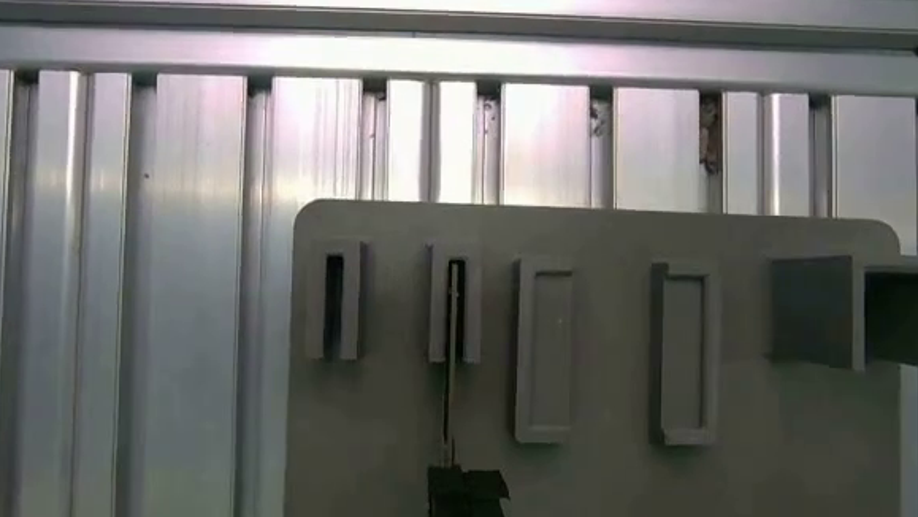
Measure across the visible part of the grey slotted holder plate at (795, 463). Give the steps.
Actual size ≈ 20.5 cm
Edge pixels: (290, 381), (895, 404)
Apparent size = √((895 − 290)² + (404 − 381)²) = 605 px
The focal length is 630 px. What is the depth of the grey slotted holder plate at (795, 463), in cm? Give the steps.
Depth = focal length × actual size / apparent size = 630 × 20.5 / 605 = 21.3 cm
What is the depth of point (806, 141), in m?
0.22
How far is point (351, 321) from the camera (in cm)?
18.6
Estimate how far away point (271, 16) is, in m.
0.22
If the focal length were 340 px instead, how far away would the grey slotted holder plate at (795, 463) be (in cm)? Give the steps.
Depth = focal length × actual size / apparent size = 340 × 20.5 / 605 = 11.5 cm
